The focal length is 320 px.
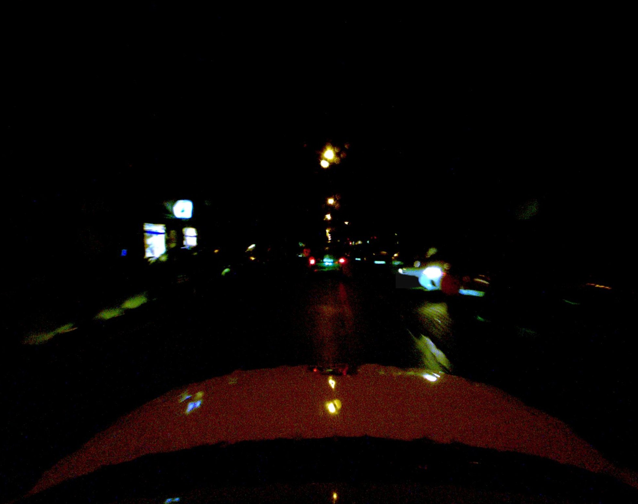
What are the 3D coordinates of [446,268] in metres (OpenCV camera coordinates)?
(3.03, 0.39, 7.43)

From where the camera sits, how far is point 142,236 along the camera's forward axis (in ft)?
45.0

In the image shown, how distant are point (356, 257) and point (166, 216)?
1274 cm

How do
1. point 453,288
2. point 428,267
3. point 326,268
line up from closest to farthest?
1. point 453,288
2. point 428,267
3. point 326,268

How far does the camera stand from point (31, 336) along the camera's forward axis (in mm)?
4781

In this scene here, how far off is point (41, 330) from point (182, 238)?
43.8ft

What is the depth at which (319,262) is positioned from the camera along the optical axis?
55.5 ft

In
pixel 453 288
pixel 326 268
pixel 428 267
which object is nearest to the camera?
pixel 453 288

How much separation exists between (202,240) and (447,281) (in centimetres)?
1662

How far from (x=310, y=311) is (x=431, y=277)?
3789 mm

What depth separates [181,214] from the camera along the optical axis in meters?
16.6

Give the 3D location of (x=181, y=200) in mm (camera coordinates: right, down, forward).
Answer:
(-7559, -2805, 17694)

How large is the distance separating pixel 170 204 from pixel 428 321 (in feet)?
47.8

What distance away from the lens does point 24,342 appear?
15.5ft

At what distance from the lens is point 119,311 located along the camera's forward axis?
6520mm

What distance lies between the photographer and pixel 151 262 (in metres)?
7.89

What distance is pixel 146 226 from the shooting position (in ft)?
46.8

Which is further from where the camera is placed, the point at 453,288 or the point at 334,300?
the point at 334,300

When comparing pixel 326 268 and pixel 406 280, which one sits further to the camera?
pixel 326 268

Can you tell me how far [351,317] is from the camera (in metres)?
6.91

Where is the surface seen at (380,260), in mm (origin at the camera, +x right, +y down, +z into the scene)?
(3022, 390, 15284)

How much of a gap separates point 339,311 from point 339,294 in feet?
9.55
